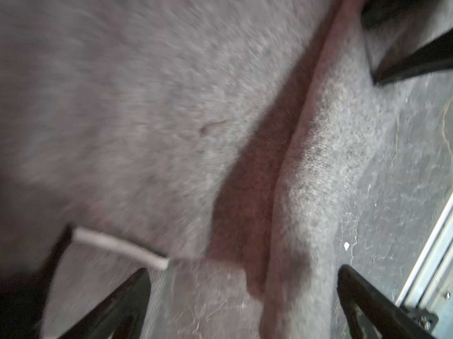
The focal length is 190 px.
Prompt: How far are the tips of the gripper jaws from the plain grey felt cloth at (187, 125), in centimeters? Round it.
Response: ~11 cm.

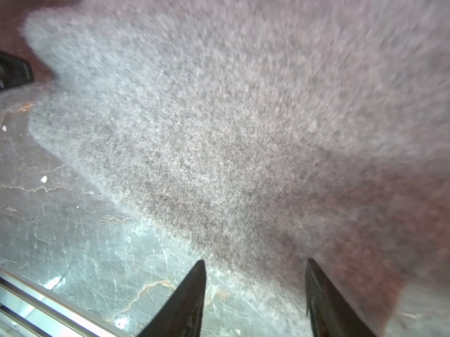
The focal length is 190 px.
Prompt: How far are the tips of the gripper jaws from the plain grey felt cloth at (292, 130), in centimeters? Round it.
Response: ~8 cm.

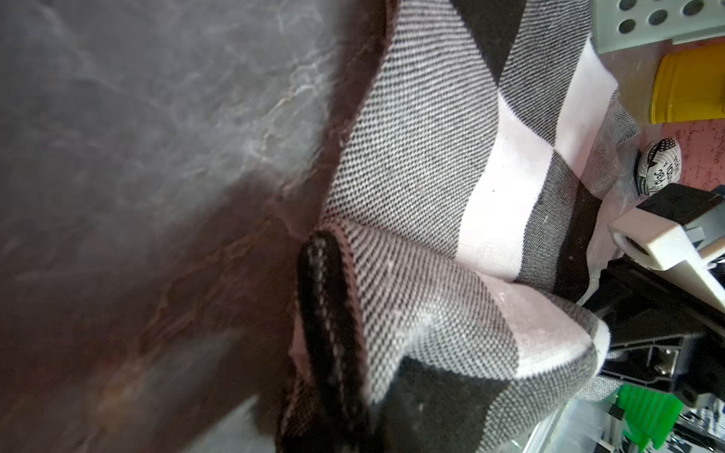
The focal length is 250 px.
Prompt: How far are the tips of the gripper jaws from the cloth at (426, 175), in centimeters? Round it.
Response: ~7 cm.

